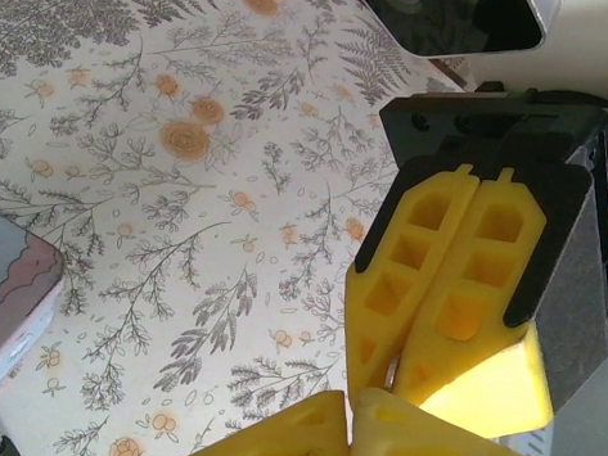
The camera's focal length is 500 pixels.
1. Give me the direct distance from pixel <324, 49> to the key at <392, 369>.
Approximately 49.5 cm
2. Taking depth into account, what's the distance between pixel <251, 287> and pixel <89, 174>?
Approximately 13.9 cm
3. Tell me the distance from the viewpoint to the key at <392, 369>.
Approximately 11.0 cm
4. Which one is closer to the lens, pixel <564, 275> or pixel <600, 429>, in this image?
Pixel <564, 275>
5. Let me know the depth of pixel <333, 409>.
Approximately 8.2 cm
6. How much distance separates the camera from pixel <211, 14>?
Approximately 49.7 cm
7. Estimate the camera's range to pixel <324, 49>.
Approximately 55.0 cm
8. How far does pixel <251, 287> lie from the point of view of this shot?
Approximately 37.7 cm
